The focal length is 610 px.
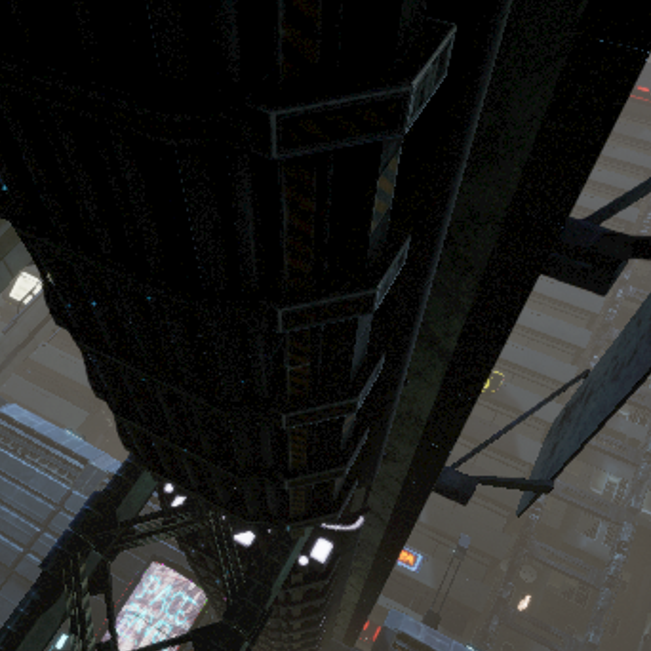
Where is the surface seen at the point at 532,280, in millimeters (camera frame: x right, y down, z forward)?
(1657, -307, 5312)

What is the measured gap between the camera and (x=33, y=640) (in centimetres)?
770

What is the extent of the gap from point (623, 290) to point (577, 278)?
42.8 metres

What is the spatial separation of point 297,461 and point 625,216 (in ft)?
152

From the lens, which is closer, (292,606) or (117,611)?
(292,606)

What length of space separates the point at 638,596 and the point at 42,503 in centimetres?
3495

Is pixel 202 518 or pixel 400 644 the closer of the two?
pixel 202 518

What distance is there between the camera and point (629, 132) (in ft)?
171

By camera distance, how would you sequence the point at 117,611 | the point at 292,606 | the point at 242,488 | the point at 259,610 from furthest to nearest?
the point at 117,611 > the point at 292,606 > the point at 259,610 > the point at 242,488

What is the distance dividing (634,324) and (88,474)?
813 inches

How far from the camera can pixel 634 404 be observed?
38423 mm

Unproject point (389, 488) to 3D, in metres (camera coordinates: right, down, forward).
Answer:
(0.97, 2.59, 9.35)

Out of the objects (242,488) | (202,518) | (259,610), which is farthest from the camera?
(202,518)

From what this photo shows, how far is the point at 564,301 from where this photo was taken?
136 ft

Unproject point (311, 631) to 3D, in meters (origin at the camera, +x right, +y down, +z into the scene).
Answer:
(-0.32, 6.91, 12.84)

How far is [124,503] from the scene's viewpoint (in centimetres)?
861

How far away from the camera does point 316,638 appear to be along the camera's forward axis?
1383cm

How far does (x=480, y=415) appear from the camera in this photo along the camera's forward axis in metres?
36.4

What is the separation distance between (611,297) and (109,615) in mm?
41436

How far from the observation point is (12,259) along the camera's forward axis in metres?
14.3

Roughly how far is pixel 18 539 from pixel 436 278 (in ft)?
69.3

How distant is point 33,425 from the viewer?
24.4 metres
